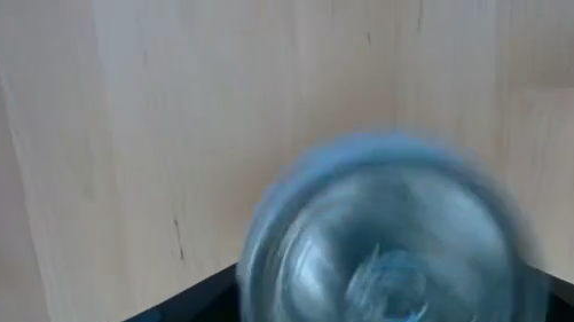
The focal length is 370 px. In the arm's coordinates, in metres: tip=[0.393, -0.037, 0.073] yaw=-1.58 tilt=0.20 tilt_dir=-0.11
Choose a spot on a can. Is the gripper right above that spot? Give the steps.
Can: at (394, 291)
Spot straight below the gripper: (372, 274)
Error right in the image ≈ 0.003 m
Error up in the image ≈ 0.003 m
Image right, in the arm's axes = (cos(yaw), sin(yaw)) = (cos(-1.58), sin(-1.58)) = (-0.009, -1.000)
Image up, in the arm's axes = (-sin(yaw), cos(yaw)) = (1.000, -0.009)
Move = error right × image right + error up × image up = 0.003 × (-0.009, -1.000) + 0.003 × (1.000, -0.009) = (0.003, -0.003) m
Target = tip + move = (0.393, -0.037) + (0.003, -0.003) = (0.396, -0.040) m
Length of the move = √(0.003² + (-0.003)²) = 0.004 m
Lined up (within 0.02 m)? 0.004 < 0.02, so yes
